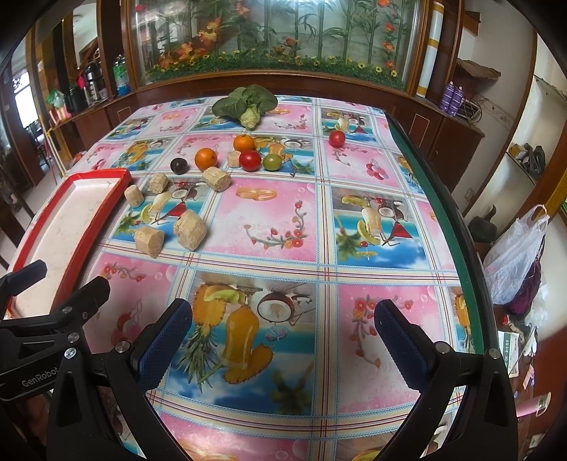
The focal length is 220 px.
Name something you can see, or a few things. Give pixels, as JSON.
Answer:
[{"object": "plastic bag", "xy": [517, 251]}]

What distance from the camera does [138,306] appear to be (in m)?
0.17

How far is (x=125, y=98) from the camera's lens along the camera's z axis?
0.94 meters

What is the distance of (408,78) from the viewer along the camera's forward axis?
2.850ft

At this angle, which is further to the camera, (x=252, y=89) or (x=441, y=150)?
(x=441, y=150)

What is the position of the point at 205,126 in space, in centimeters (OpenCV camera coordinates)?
(-16.6, -24.1, 41.3)

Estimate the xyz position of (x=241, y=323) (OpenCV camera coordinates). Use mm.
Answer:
(-35, 75, 176)

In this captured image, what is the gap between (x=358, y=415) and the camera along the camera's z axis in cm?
12.4

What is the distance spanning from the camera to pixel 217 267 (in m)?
0.21

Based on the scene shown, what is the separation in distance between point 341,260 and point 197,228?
0.15m

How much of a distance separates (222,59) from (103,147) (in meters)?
0.98

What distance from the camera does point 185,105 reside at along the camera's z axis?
0.48 metres

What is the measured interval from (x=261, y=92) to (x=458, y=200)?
5.224ft

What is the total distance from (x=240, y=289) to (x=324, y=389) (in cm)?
11.7

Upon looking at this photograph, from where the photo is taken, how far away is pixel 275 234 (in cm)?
23.7

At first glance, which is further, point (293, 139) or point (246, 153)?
point (293, 139)

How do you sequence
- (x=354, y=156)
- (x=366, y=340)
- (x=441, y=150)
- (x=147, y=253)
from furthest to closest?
1. (x=441, y=150)
2. (x=354, y=156)
3. (x=147, y=253)
4. (x=366, y=340)

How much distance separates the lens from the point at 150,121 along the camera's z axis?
1.474 ft
